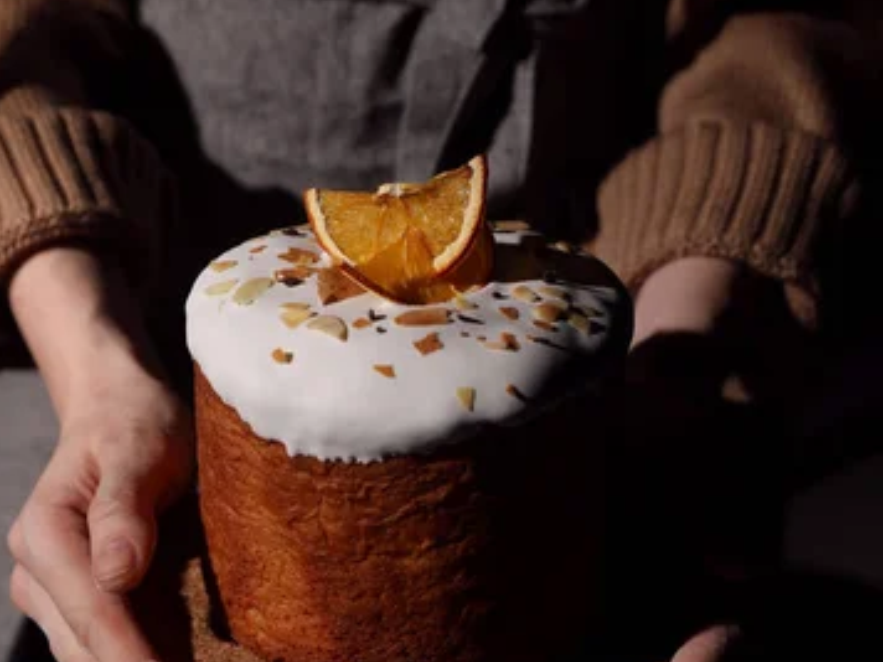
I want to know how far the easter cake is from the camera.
Relative to the camera, the easter cake sits at a depth of 68.2 centimeters.
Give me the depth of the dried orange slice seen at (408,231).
The distance from the camera to the dried orange slice seen at (408,231) is 70.5 centimeters.
